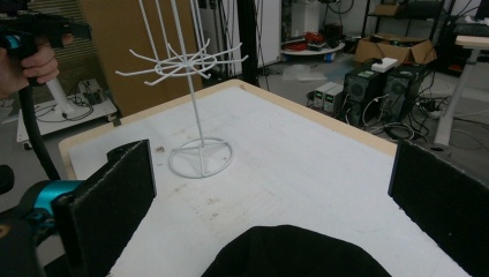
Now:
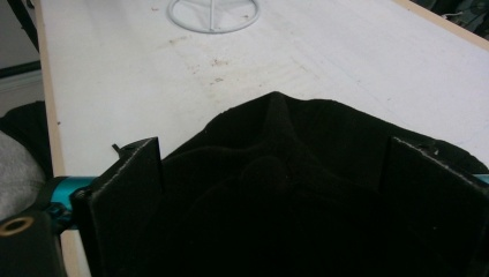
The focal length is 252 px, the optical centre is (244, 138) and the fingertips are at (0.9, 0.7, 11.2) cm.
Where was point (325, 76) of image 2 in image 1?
[286, 197]
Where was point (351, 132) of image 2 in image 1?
[302, 246]
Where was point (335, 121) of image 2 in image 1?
[292, 241]
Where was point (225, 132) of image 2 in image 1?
[228, 262]
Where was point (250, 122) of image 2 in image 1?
[243, 252]
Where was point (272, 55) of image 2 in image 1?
[248, 187]
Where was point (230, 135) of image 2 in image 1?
[232, 263]
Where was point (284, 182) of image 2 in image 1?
out of view
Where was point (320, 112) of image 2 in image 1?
[282, 236]
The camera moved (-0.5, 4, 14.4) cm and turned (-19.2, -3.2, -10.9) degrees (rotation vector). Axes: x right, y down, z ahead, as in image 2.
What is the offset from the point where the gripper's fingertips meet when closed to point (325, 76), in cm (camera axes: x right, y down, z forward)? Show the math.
Same point in image 1: (286, 197)
Lens distortion: small
Without the rotation = (286, 197) rotated by (19.2, 3.2, 10.9) degrees = (296, 120)
Disparity in y = 120 - 76 = 44 px
Pixels from centre = 120 - 138 = -18 px
Depth = (focal length · move down - pixels from centre · move ahead) / disparity = (252 · 4 - (-18) · 14.4) / 44 = (1008 - (-259.2)) / 44 = 1267.2 / 44 = 28.8 cm
Right of the camera = (x - centre x) · depth / focal length = (325 - 244) · 28.8 / 252 = 9.3 cm
Down from the camera = (y - centre y) · depth / focal length = (76 - 138) · 28.8 / 252 = -7.1 cm
From the fingertips = (right, down, depth) - fingertips = (9.3, -7.1, 28.8) - (0.9, 0.7, 11.2) = (8.4, -7.8, 17.6) cm
Between the fingers? no
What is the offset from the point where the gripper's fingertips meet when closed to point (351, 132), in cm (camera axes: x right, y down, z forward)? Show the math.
Same point in image 1: (302, 246)
Lens distortion: small
Without the rotation = (302, 246) rotated by (19.2, 3.2, 10.9) degrees = (299, 166)
Disparity in x = 299 - 351 = -52 px
Pixels from centre = 299 - 244 = 55 px
Depth = (focal length · move right - pixels from centre · move ahead) / disparity = (252 · (-0.5) - 55 · 14.4) / (-52) = (-126 - 792) / (-52) = -918 / (-52) = 17.7 cm
Right of the camera = (x - centre x) · depth / focal length = (351 - 244) · 17.7 / 252 = 7.5 cm
Down from the camera = (y - centre y) · depth / focal length = (132 - 138) · 17.7 / 252 = -0.4 cm
From the fingertips = (right, down, depth) - fingertips = (7.5, -0.4, 17.7) - (0.9, 0.7, 11.2) = (6.6, -1.1, 6.5) cm
Between the fingers? no
